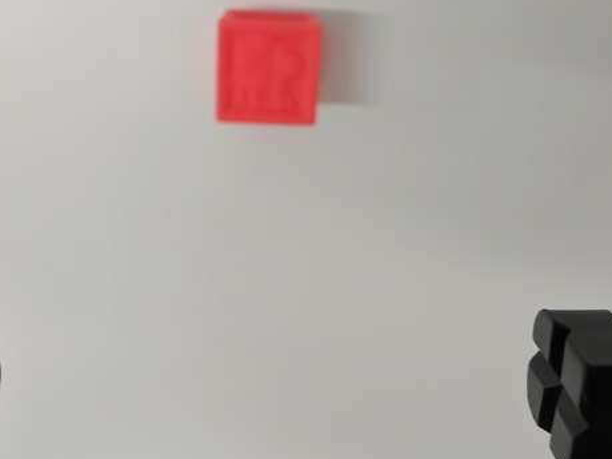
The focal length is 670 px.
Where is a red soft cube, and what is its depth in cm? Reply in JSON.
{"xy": [268, 50], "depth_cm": 35.0}
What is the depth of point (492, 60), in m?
0.401
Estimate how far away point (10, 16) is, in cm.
39.5
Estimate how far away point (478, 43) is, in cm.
39.9
